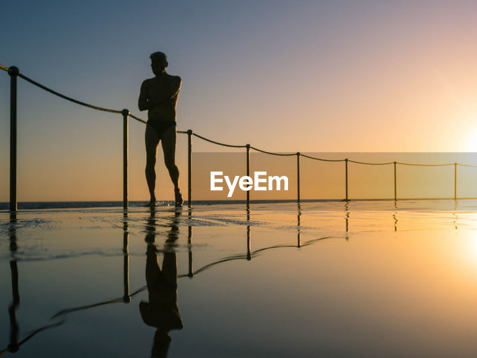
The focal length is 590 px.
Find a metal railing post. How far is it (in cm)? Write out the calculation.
Position in the image: (13, 138)
Edges: (13, 65), (13, 216)
Span in pixels = 216 - 65 = 151 px
True span ≈ 116.4 cm
Depth = focal length * true span / span in pixels = 590 * 116.4 / 151 = 454.8 cm
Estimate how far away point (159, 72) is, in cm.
582.5
